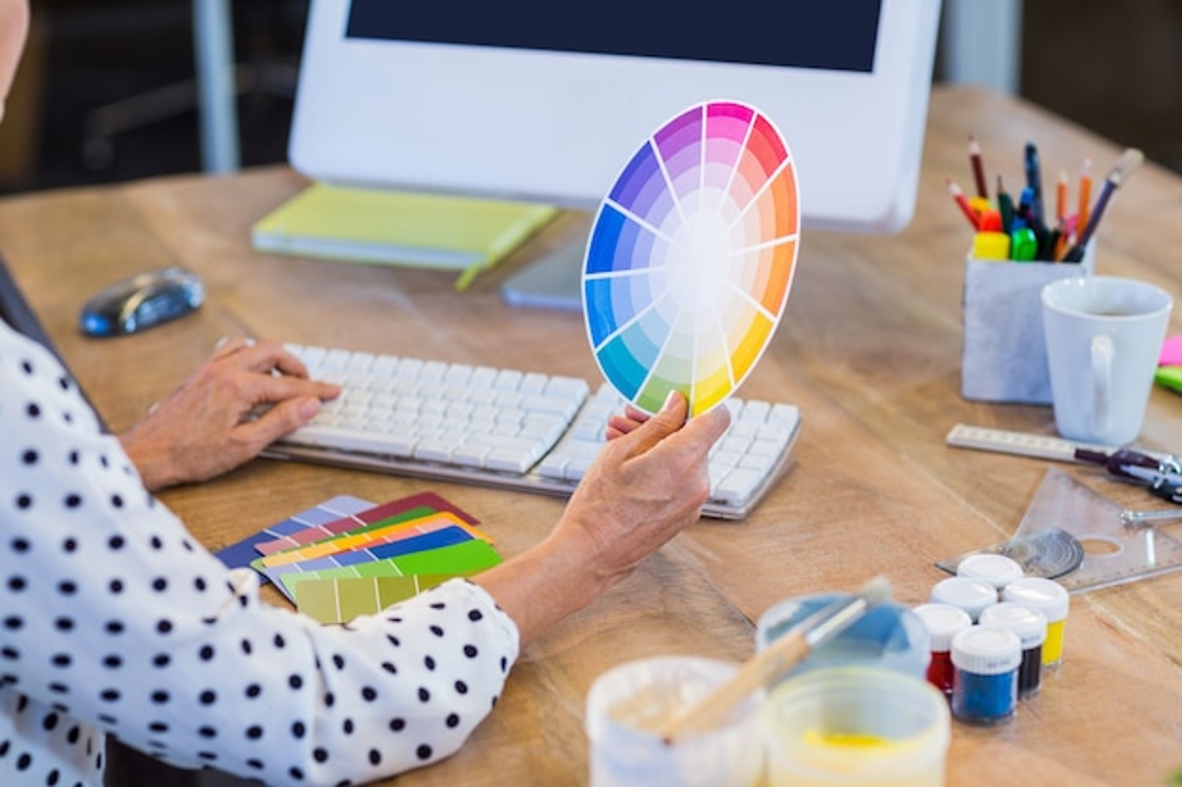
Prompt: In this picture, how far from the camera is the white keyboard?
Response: 1.8 meters

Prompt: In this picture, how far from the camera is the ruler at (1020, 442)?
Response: 1.8 meters

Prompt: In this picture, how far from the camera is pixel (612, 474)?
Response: 1.6 meters

